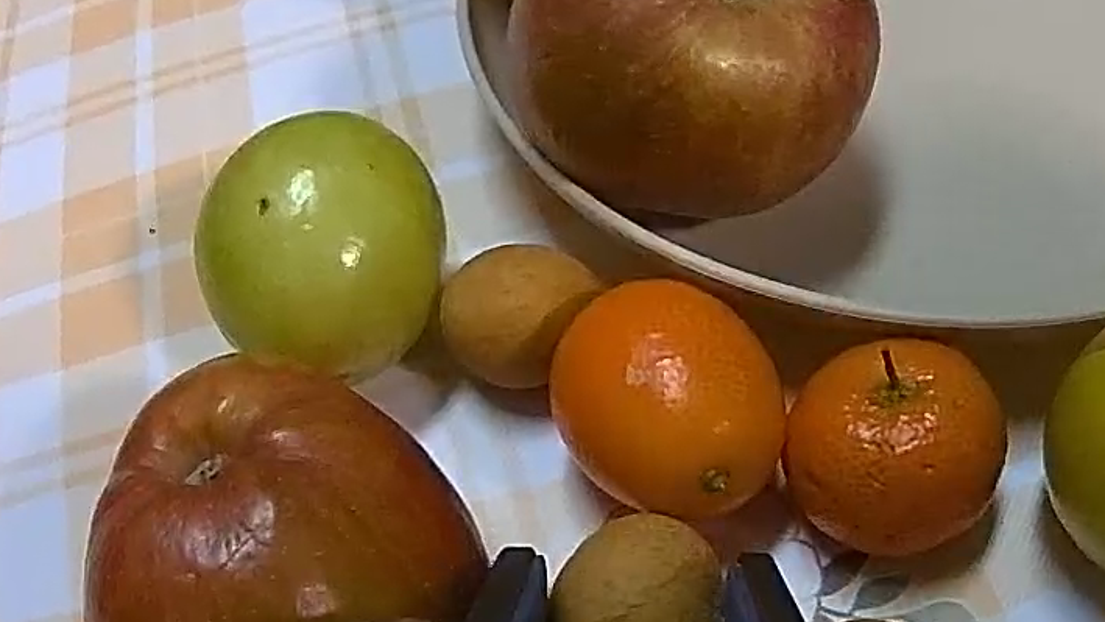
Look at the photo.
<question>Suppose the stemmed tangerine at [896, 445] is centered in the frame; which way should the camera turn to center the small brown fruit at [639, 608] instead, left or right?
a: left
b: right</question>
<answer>a</answer>
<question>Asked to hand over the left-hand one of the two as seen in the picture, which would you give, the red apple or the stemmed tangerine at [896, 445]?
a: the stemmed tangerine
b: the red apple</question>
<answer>b</answer>
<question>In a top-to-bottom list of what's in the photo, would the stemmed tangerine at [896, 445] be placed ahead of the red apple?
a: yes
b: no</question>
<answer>b</answer>
